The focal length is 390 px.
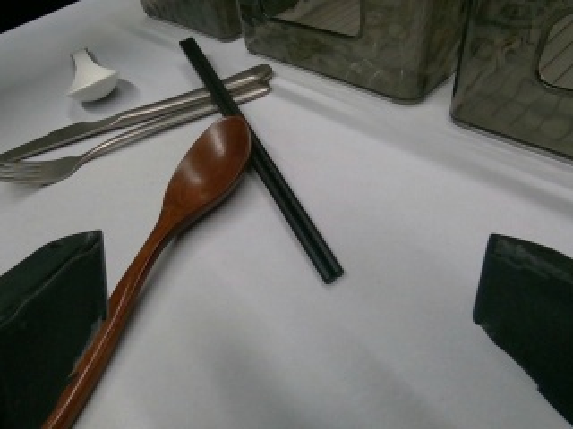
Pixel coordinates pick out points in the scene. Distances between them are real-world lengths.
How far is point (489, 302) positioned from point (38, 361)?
0.088 m

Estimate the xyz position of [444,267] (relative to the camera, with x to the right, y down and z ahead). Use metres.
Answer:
(0.059, 0.020, 0.153)

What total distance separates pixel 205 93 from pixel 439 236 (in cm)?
17.5

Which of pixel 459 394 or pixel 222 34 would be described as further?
pixel 222 34

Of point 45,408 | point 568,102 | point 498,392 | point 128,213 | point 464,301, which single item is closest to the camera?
point 45,408

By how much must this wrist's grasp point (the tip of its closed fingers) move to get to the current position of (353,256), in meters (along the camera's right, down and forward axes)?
(0.029, 0.011, 0.049)

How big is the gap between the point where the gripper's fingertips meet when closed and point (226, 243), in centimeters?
6.8

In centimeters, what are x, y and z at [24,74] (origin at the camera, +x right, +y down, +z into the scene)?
(-25.4, -13.7, 35.3)

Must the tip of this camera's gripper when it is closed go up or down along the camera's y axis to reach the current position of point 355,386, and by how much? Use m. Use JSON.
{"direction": "down", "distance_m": 0.049}

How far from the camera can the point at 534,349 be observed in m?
0.077

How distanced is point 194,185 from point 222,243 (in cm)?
3.5

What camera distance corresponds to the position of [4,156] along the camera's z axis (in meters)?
0.251

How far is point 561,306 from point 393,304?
7.6 cm

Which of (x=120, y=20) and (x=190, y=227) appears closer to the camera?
(x=190, y=227)

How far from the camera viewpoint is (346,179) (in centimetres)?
19.2

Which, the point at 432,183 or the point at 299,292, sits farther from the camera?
the point at 432,183

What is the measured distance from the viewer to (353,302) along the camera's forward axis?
0.147 metres

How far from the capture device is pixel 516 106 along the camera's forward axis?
181 millimetres

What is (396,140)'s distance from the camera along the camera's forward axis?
205mm

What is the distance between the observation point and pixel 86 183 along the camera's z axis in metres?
0.222

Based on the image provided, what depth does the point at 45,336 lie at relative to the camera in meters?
0.062

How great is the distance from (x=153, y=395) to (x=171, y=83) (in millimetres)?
230

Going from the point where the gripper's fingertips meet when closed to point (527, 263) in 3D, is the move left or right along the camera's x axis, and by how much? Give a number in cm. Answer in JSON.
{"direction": "right", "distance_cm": 4.7}

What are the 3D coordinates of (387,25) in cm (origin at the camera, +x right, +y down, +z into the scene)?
(5.0, -9.5, 20.1)

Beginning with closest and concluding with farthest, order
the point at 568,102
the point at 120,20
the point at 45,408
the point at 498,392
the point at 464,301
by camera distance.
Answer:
the point at 45,408
the point at 498,392
the point at 464,301
the point at 568,102
the point at 120,20

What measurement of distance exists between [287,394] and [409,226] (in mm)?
84

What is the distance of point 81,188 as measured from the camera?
0.719 feet
